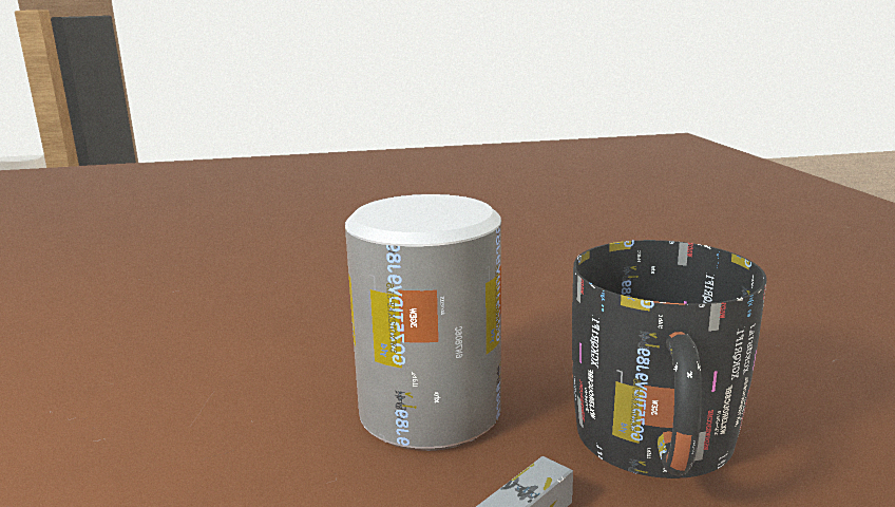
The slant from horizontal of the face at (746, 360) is 88 deg.
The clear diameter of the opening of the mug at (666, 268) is 8.2 cm.
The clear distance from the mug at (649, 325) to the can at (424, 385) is 3.4 cm.
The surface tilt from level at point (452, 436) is 90 deg.
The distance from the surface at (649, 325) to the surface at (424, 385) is 10.4 cm.
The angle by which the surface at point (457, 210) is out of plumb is 90 deg.
